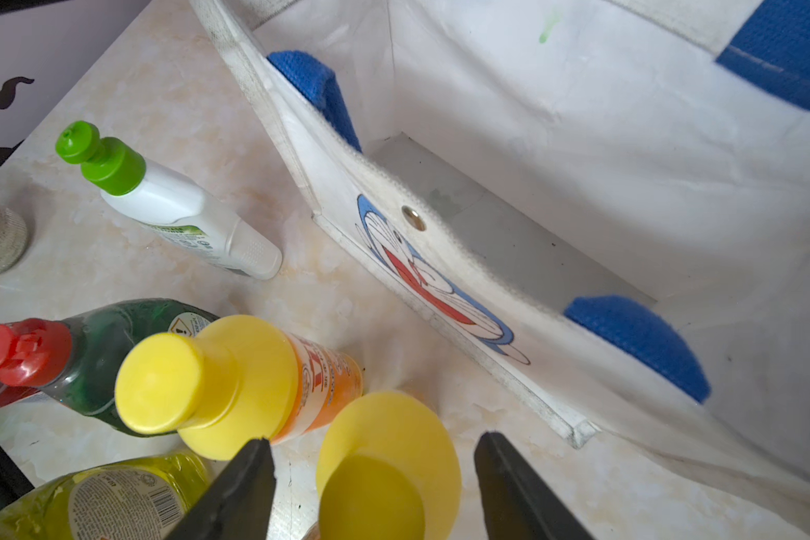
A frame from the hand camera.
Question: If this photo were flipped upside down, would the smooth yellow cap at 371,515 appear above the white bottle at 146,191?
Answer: yes

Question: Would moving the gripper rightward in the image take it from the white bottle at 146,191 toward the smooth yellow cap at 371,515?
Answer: yes

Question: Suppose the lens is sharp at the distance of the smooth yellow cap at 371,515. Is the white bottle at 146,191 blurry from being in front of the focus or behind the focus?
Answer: behind the focus

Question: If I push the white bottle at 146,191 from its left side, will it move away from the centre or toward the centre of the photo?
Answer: toward the centre

